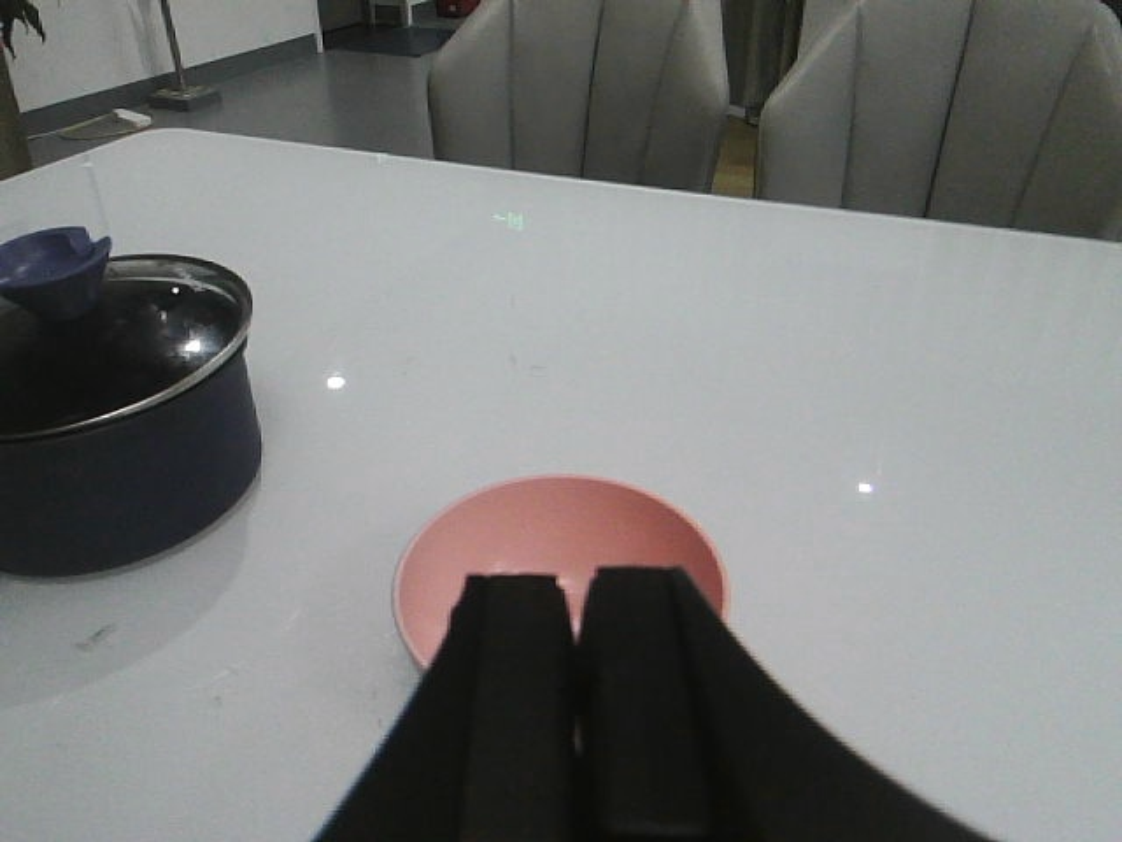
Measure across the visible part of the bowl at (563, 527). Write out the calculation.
True size ≈ 13.2 cm
Edges: (395, 585), (703, 533)
Size in pixels = √((703 − 395)² + (585 − 533)²) = 312 px
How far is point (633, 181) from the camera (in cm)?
137.2
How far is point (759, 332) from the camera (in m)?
0.648
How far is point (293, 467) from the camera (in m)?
0.506
